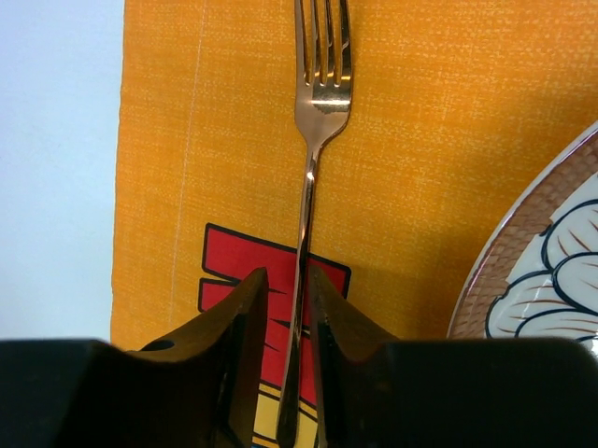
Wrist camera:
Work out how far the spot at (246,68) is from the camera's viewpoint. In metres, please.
0.161m
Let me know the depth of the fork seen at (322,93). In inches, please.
5.8in
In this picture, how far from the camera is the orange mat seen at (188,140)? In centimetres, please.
18.0cm
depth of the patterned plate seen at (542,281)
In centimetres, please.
11.5cm
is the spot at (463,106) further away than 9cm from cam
yes
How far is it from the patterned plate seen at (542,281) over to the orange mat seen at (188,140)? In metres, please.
0.158m
